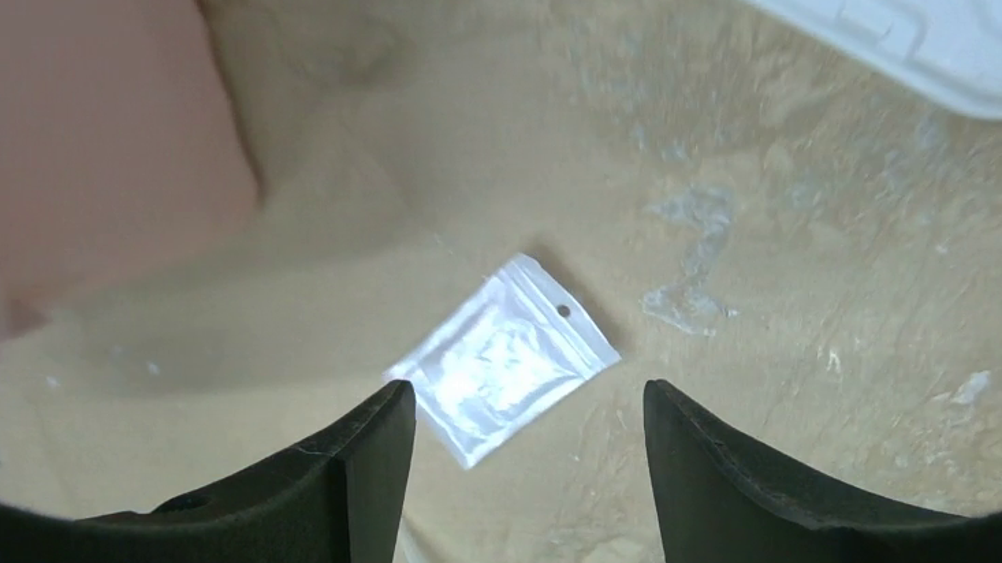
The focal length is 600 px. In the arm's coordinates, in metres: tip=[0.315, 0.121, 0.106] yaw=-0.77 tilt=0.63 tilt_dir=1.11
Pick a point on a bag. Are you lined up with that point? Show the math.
Bag: pixel (502, 357)
Spot straight below the gripper: (584, 295)
Offset right in the image ~ -0.036 m
Offset up in the image ~ -0.029 m
Image right, in the arm's axes = (cos(yaw), sin(yaw)) = (cos(-0.77), sin(-0.77)) = (0.718, -0.696)
Image up, in the arm's axes = (-sin(yaw), cos(yaw)) = (0.696, 0.718)
Move = offset right * image right + offset up * image up = -0.036 * (0.718, -0.696) + (-0.029) * (0.696, 0.718) = (-0.046, 0.004) m
New position = tip + move = (0.315, 0.121) + (-0.046, 0.004) = (0.269, 0.125) m
Distance to move = sqrt((-0.046)**2 + 0.004**2) = 0.046 m
Lined up (within 0.02 m)? 0.046 >= 0.02, so no
